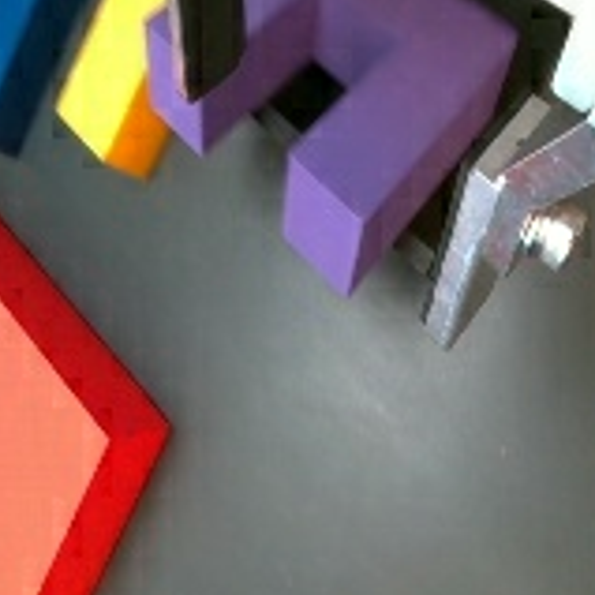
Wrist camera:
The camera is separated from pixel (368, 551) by 26 cm.
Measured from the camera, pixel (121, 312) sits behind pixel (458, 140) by 10 cm.
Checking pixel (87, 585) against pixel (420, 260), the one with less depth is pixel (420, 260).
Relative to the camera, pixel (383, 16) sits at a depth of 22 cm.
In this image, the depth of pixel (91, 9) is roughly 33 cm.
